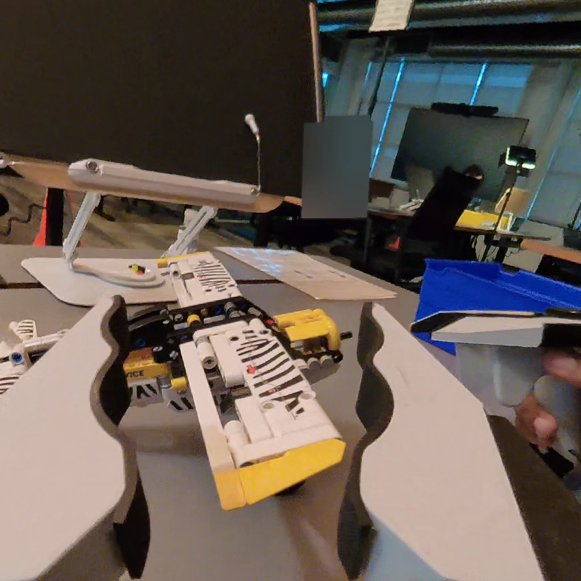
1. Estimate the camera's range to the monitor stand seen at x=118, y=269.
Around 58.7 centimeters
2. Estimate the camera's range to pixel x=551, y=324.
Around 29.8 centimeters
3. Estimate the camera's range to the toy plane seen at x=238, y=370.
Around 20.7 centimeters
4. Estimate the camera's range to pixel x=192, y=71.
Around 52.3 centimeters
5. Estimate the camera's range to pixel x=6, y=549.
Around 5.8 centimeters
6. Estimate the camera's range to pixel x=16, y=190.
Around 415.7 centimeters
